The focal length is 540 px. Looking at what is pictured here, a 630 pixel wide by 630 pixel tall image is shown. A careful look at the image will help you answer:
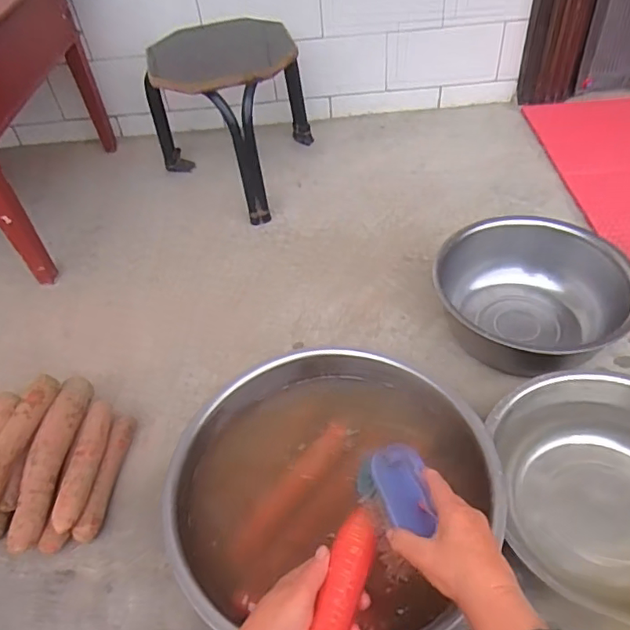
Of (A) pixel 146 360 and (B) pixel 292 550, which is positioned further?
(A) pixel 146 360

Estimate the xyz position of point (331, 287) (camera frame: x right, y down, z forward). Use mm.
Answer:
(29, -50, 982)

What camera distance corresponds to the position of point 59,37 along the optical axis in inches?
44.85

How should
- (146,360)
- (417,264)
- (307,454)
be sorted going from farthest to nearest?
(417,264)
(146,360)
(307,454)

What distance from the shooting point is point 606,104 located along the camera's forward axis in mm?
1365

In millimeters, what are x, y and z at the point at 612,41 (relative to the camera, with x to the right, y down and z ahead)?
(704, -646, 1286)

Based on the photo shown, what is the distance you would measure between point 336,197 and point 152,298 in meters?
0.450

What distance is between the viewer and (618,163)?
46.51 inches

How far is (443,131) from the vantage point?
1329 mm

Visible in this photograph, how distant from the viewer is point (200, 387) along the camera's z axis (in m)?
0.869

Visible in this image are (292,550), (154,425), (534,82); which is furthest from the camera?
(534,82)

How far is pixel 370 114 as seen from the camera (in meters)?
1.401

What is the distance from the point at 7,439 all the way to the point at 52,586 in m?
0.196

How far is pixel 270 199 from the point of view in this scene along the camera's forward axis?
1.185m

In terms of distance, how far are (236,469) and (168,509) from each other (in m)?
0.090

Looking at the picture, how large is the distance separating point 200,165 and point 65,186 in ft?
1.076

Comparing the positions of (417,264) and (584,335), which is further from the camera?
(417,264)

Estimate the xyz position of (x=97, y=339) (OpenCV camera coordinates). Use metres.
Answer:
(-0.382, 0.043, 0.955)

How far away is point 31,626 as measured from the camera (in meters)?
0.641

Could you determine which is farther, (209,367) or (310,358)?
(209,367)

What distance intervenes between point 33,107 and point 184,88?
0.562 metres

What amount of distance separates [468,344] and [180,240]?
0.627 meters

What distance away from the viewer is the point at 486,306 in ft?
3.025
